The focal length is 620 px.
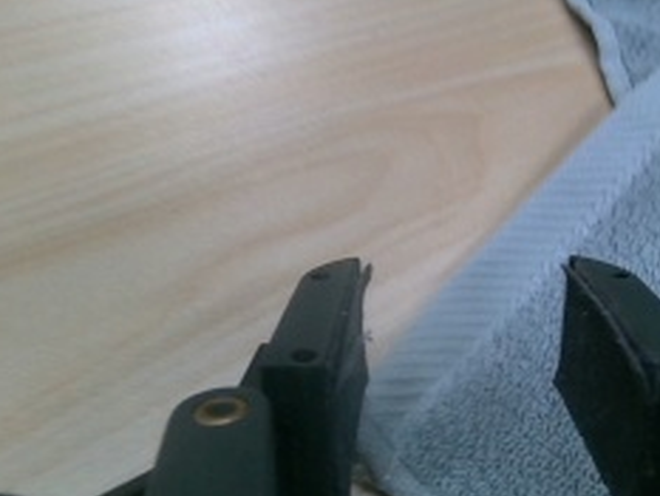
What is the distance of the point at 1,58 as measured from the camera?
172 millimetres

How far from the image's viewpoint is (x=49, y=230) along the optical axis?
14.3cm

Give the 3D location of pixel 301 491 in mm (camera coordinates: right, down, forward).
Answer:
(-3, 30, 76)

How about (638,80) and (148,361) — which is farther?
(638,80)

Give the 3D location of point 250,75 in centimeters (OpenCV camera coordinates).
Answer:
(-2.2, -4.9, 17.9)

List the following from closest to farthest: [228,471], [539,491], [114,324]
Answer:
[228,471]
[539,491]
[114,324]

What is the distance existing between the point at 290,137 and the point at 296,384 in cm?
10.3

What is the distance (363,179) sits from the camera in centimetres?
16.1

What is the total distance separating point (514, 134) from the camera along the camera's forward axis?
17.7 centimetres

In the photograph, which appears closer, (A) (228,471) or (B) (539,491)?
(A) (228,471)

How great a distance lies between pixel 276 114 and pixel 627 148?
100 millimetres

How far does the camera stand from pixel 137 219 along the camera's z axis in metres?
0.147

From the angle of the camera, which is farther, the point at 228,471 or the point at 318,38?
the point at 318,38

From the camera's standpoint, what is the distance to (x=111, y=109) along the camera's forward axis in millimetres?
166

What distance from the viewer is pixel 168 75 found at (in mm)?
175

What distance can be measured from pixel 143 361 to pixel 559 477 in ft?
0.273

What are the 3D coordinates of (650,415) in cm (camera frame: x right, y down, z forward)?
(3.8, 2.0, 6.8)

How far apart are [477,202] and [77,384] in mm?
103

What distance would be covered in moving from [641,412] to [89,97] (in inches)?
5.93

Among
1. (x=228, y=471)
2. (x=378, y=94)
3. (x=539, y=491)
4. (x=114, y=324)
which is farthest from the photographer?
(x=378, y=94)

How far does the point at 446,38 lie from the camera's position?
0.198 m

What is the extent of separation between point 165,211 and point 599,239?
0.356 feet

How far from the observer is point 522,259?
14.6cm
